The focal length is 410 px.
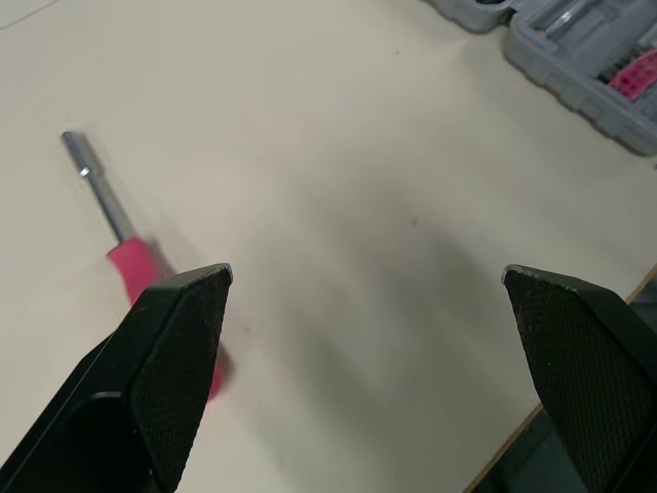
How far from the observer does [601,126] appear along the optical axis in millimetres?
223

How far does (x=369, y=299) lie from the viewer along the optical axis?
0.626ft

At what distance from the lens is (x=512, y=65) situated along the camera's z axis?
0.787ft

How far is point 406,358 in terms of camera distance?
0.180 m

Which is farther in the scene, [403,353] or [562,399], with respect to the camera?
[403,353]

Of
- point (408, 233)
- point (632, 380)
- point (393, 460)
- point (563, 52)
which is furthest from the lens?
point (563, 52)

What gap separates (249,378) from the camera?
6.95 inches

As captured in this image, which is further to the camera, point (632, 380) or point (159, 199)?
point (159, 199)

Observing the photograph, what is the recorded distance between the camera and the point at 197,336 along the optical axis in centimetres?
7.7

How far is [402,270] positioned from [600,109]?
14.2 centimetres

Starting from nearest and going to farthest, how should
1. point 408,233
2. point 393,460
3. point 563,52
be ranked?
point 393,460 < point 408,233 < point 563,52

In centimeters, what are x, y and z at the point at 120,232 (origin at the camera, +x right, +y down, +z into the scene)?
(-10.6, -0.5, 19.8)

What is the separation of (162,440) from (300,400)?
117 millimetres

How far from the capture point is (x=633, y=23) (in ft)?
0.803

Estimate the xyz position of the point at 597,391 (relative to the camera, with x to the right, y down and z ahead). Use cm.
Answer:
(4.4, 2.5, 6.7)

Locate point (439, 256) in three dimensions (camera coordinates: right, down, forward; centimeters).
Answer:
(5.3, 0.7, 19.9)

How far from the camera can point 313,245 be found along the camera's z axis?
0.201m

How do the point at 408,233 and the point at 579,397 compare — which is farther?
the point at 408,233

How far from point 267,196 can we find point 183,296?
0.143m

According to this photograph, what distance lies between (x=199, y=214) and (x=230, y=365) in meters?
0.078

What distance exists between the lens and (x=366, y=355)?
181 mm
